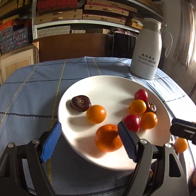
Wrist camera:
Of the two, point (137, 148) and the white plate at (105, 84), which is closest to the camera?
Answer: point (137, 148)
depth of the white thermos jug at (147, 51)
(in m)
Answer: 0.321 m
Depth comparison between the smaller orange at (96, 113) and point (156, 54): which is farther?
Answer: point (156, 54)
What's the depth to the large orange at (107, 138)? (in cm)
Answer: 11.6 cm
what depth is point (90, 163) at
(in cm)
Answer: 12.5 cm
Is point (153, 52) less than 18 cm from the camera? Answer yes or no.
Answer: no
